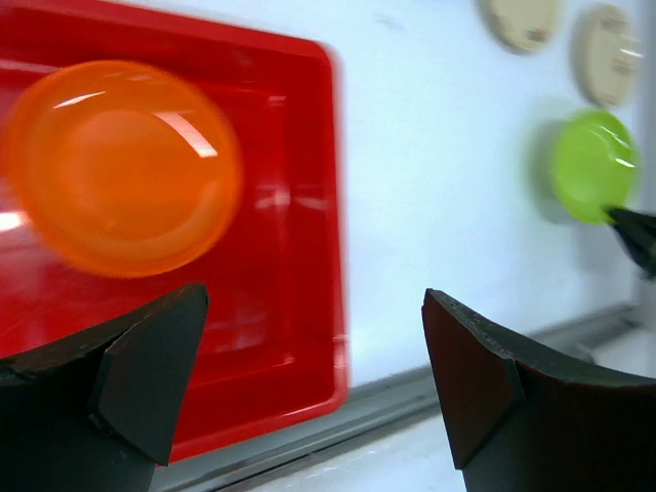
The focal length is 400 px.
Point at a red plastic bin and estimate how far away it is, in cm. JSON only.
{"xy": [270, 371], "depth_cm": 37.0}
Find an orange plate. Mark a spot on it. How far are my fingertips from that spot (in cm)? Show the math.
Where the fingertips would meet: at (311, 294), depth ≈ 14.9 cm
Orange plate: at (124, 171), depth ≈ 27.2 cm
Ahead = object depth - fingertip depth = 27.2 - 14.9 = 12.3 cm
Right of the fingertips ≈ -13.2 cm
Down from the fingertips ≈ -7.0 cm
Straight-line distance = √(ahead² + right² + down²) = √(12.3² + (-13.2)² + (-7.0)²) = 19.4 cm
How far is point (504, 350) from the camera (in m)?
0.086
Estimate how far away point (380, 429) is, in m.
0.458
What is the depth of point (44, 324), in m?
0.284
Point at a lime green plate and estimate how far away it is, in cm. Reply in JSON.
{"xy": [596, 169], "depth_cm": 56.4}
